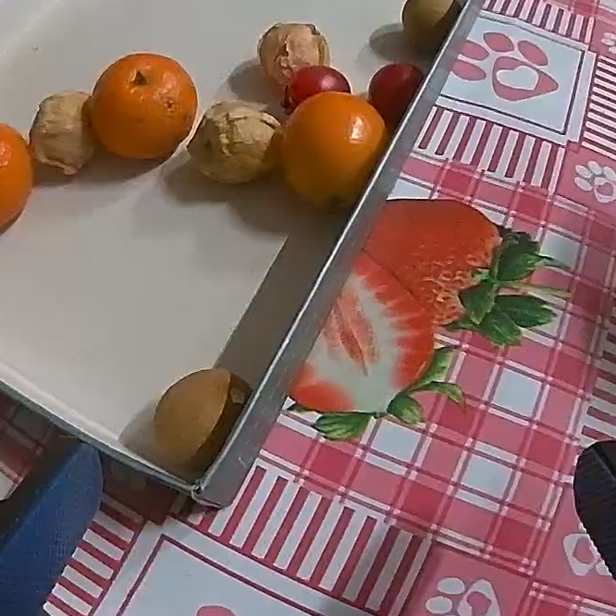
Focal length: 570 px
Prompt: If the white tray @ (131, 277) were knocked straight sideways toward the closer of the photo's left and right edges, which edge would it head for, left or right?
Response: left

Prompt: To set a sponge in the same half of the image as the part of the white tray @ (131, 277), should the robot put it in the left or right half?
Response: left

